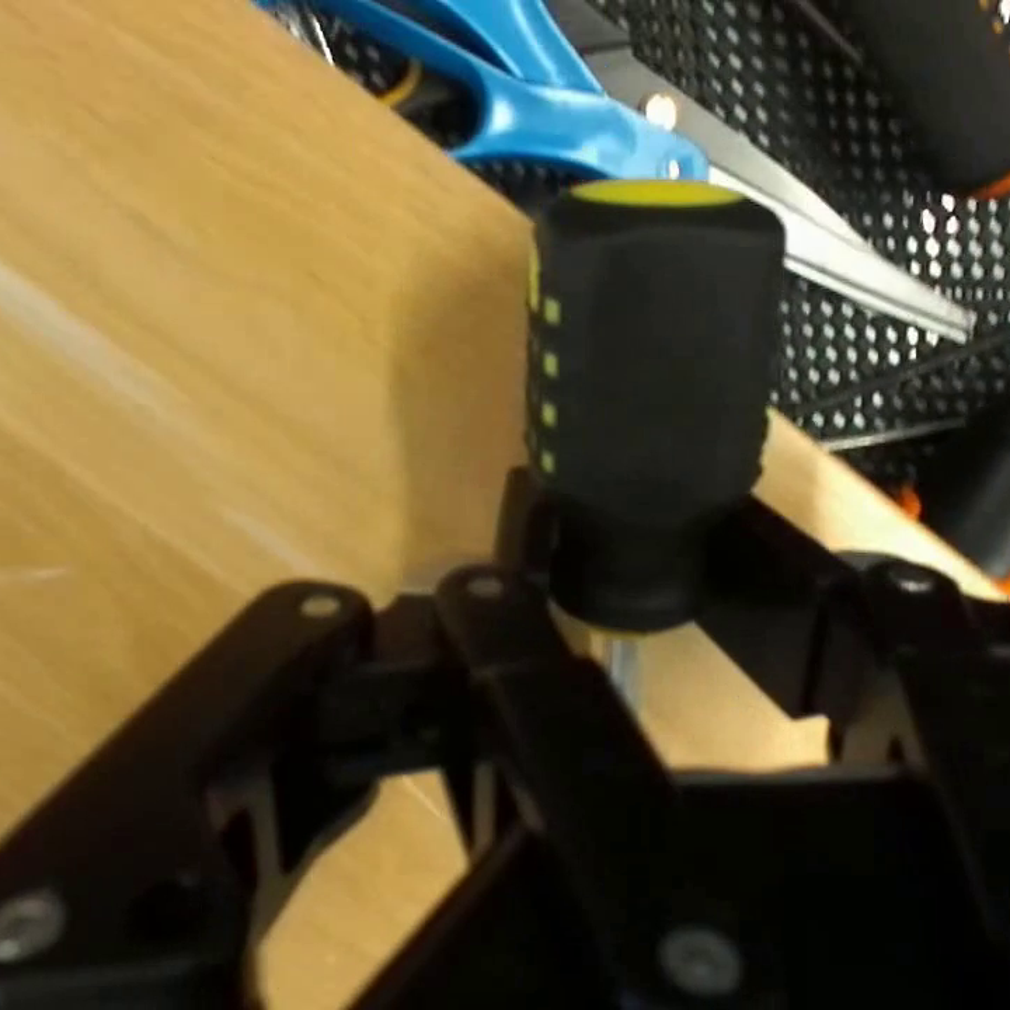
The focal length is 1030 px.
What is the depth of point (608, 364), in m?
0.135
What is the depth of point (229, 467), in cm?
16.4
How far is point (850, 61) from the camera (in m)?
0.330
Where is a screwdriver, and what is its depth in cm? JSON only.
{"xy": [658, 352], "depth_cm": 13.4}
